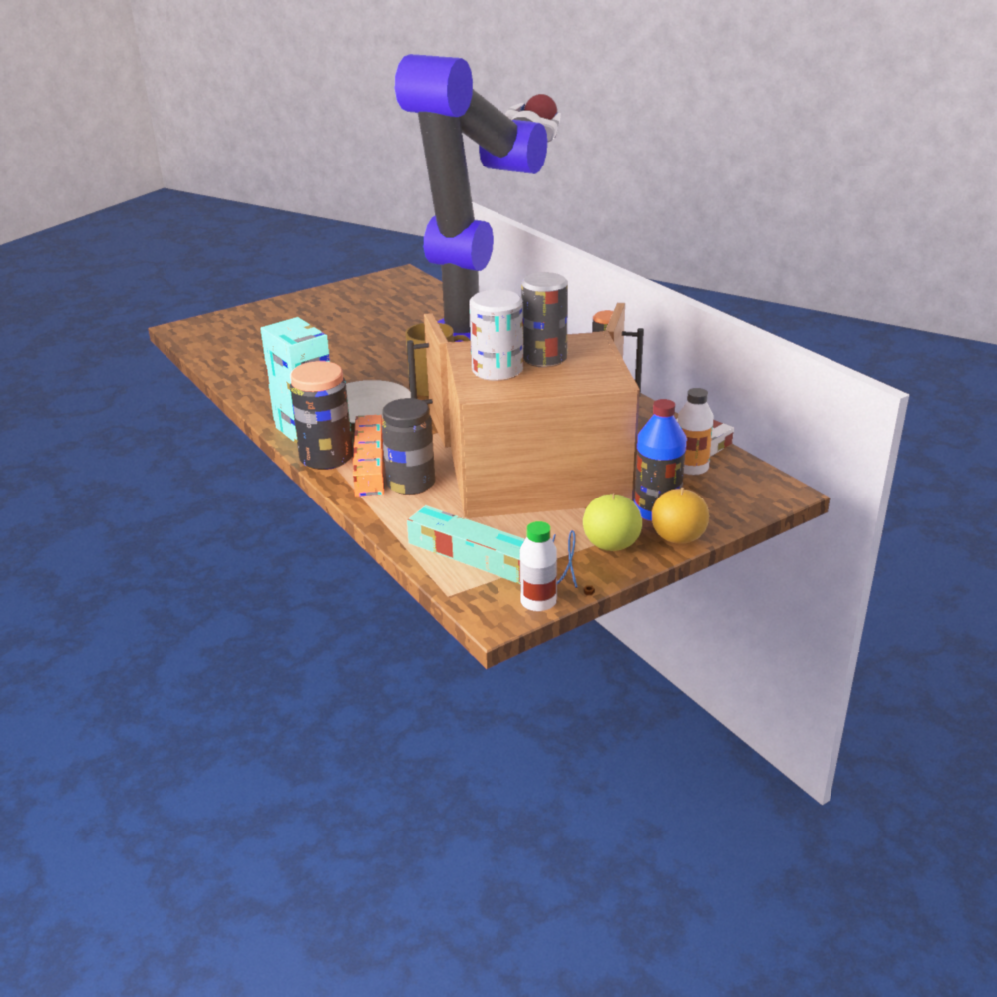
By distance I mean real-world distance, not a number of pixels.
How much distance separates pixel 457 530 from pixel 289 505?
1.553 metres

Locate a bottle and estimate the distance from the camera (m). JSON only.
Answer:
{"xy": [538, 567], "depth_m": 1.367}

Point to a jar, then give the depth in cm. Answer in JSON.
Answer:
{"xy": [408, 446], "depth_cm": 159.7}

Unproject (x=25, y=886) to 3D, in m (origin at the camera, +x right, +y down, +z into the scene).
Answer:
(-0.824, 0.676, 1.918)

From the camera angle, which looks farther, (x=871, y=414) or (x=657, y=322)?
(x=657, y=322)

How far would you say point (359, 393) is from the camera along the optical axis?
1.922m

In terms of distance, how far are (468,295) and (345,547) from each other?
962mm

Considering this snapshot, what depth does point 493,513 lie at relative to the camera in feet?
5.220

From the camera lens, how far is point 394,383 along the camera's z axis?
6.327 feet

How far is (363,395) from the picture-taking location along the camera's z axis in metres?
1.921

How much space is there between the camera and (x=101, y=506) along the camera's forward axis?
2973 millimetres

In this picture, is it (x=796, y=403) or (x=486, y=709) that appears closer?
(x=796, y=403)

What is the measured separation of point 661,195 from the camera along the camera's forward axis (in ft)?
13.564

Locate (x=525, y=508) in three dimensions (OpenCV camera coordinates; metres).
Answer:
(0.040, 0.015, 1.594)

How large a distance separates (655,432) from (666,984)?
88.6 cm

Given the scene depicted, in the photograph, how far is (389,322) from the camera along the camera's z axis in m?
2.208

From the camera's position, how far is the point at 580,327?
2.204 metres

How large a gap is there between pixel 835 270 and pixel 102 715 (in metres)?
2.888

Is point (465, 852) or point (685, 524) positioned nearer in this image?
point (685, 524)
